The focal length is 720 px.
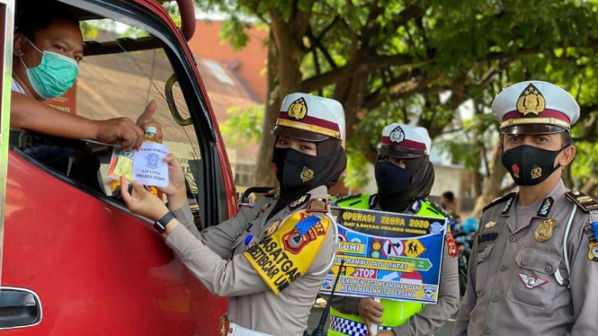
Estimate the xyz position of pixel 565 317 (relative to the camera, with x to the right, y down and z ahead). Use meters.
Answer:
(0.97, 0.55, 2.63)

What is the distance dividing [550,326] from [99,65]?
6.04 m

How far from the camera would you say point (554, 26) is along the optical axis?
8.11 metres

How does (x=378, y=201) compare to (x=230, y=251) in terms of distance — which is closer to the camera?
(x=230, y=251)

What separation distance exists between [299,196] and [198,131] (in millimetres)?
621

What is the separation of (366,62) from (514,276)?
7.78 m

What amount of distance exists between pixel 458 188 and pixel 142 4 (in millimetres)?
37784

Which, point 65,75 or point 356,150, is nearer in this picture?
point 65,75

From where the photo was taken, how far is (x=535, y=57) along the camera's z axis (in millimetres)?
10359

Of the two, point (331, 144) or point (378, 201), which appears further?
point (378, 201)

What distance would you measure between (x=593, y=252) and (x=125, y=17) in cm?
184

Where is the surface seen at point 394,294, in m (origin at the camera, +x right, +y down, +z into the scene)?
(0.42, 0.56, 3.19)

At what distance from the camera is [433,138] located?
16.3 meters

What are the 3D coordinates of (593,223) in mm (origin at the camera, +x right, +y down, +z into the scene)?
(1068, 200, 2609)

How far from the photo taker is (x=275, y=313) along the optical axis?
254 cm

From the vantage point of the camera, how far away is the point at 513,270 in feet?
9.12

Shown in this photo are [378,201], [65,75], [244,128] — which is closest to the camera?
[65,75]

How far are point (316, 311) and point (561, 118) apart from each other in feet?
16.8

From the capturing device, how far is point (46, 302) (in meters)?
2.01

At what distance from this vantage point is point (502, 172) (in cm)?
1590

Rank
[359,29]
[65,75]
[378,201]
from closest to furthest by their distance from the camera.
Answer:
1. [65,75]
2. [378,201]
3. [359,29]

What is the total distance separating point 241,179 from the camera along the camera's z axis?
24.8 m

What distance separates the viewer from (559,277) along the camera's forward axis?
2627 mm
